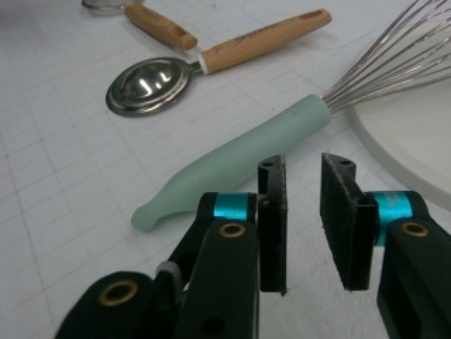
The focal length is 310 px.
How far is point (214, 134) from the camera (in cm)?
21.7
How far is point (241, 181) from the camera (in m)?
0.185
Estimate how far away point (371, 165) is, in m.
0.192
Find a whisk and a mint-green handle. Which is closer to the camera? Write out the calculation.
Whisk: pixel (447, 34), depth ≈ 25.9 cm
Mint-green handle: pixel (224, 167), depth ≈ 17.6 cm
Comparison: 17.6 < 25.9
Closer to the camera: mint-green handle
